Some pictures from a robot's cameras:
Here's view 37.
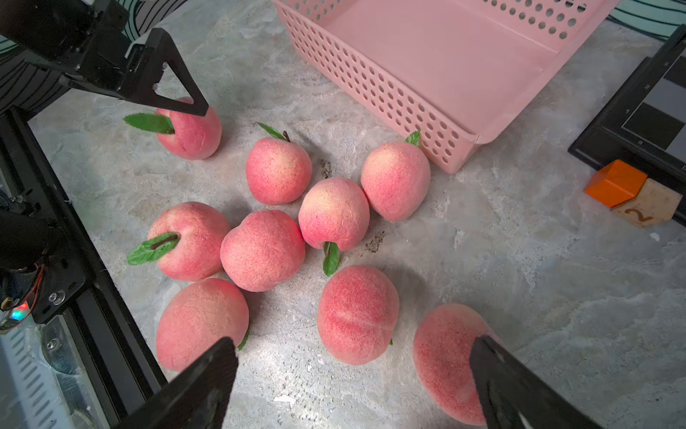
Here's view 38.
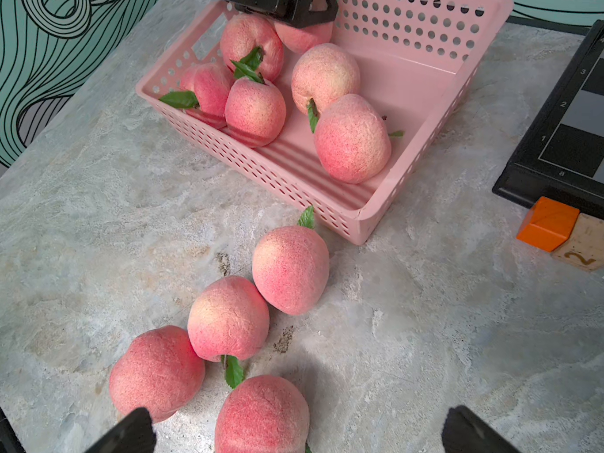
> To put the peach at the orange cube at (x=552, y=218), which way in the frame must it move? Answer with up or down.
Up.
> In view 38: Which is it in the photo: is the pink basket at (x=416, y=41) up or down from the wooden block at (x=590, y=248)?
Up.
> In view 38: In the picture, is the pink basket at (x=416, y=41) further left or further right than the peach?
Right.
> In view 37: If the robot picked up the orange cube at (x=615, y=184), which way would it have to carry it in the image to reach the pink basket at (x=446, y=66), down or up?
Up.
